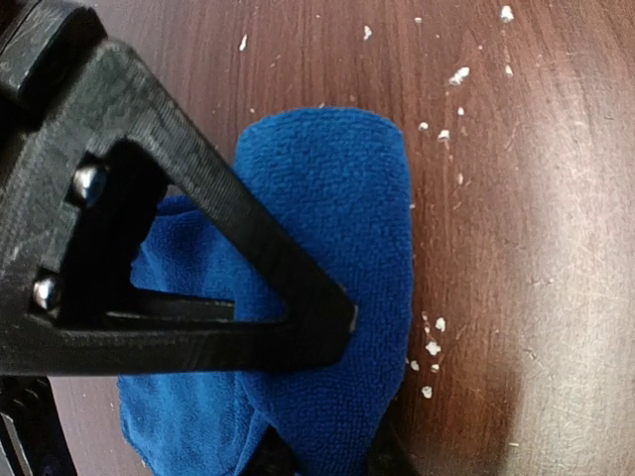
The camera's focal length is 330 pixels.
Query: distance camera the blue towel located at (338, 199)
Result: 7.5 centimetres
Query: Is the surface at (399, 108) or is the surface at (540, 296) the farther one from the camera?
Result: the surface at (399, 108)
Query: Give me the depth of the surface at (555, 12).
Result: 7.7 centimetres
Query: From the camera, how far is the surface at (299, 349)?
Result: 6.6 centimetres
